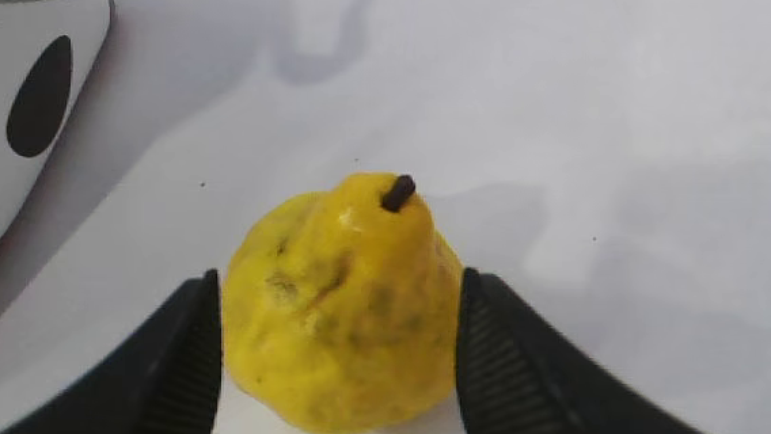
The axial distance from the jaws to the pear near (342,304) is 28 mm.
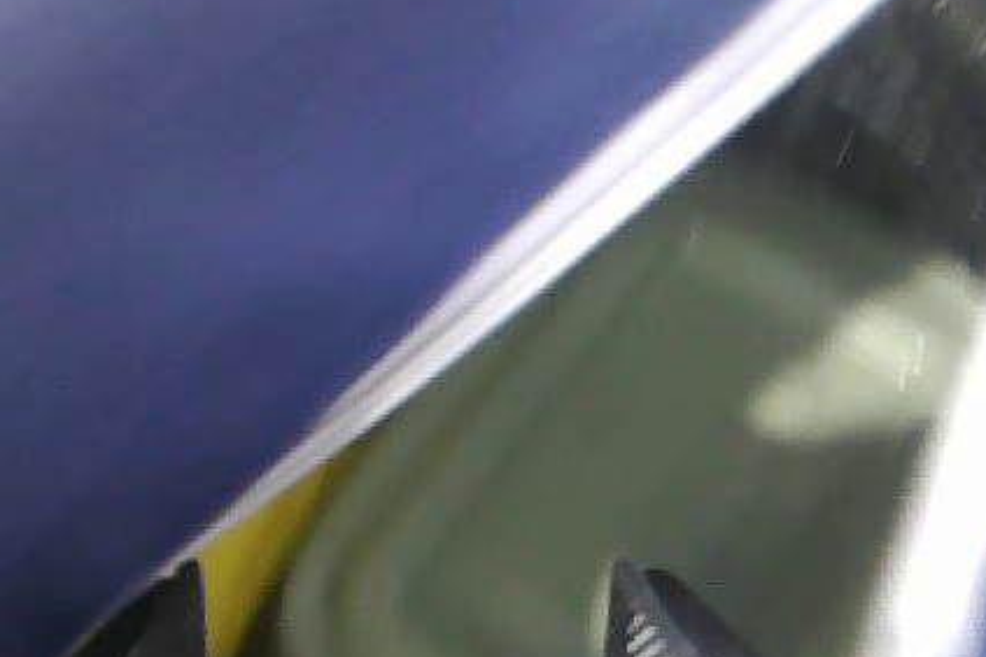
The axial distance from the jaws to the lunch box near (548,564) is 114 mm.
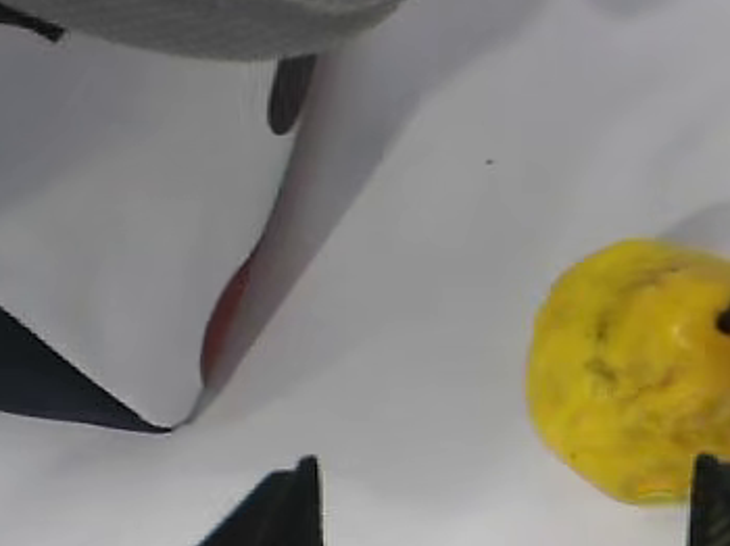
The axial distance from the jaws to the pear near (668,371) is 98 mm.
